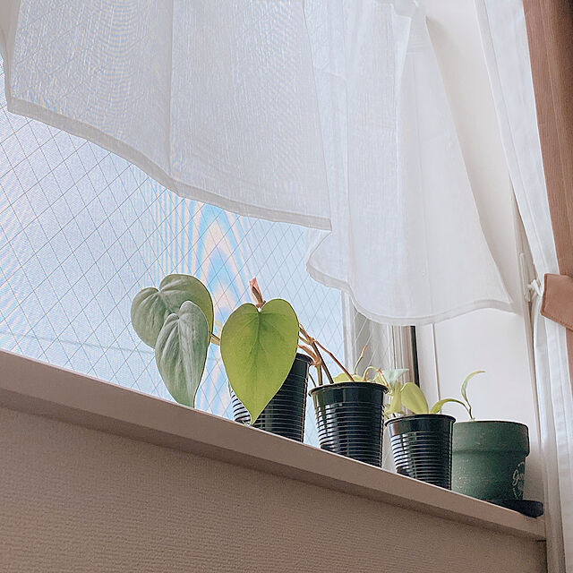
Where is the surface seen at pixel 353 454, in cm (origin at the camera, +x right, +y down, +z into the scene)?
(9, 24, 104)

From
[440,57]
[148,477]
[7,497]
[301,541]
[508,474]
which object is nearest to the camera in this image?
[7,497]

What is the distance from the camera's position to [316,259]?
105 centimetres

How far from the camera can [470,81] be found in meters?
1.59

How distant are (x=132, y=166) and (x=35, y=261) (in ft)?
0.72

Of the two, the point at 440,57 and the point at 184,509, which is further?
the point at 440,57

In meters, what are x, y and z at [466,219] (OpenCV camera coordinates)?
(0.33, -0.12, 1.36)

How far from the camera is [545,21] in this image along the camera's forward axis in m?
1.37

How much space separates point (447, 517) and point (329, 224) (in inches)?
18.6

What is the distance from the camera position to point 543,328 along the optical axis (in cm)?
134

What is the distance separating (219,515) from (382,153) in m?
0.71

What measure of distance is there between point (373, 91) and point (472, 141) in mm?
422

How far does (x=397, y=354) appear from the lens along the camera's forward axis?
1.52 meters

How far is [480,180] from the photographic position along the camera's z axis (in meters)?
1.54

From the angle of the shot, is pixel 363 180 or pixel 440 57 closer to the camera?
pixel 363 180

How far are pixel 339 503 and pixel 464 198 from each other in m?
0.69

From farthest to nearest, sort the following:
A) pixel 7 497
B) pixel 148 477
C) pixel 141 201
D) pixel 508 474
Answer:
pixel 508 474 → pixel 141 201 → pixel 148 477 → pixel 7 497

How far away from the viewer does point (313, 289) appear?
4.39 ft

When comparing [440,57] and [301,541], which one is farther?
[440,57]

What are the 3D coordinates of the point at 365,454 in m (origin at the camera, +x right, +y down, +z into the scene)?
(0.11, 0.24, 1.04)

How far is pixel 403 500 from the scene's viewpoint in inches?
37.7

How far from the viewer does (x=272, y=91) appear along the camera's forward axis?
0.96 m

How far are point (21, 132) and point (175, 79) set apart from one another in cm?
19
